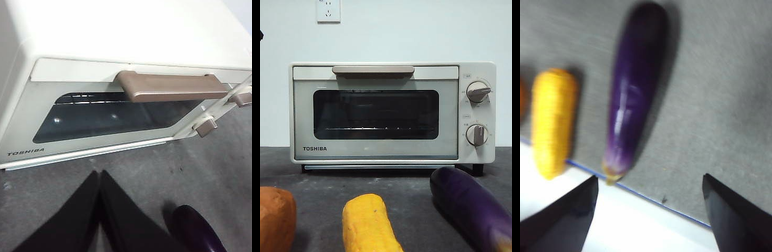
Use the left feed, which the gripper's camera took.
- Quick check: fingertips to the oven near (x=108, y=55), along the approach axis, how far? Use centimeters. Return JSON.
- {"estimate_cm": 10.8}
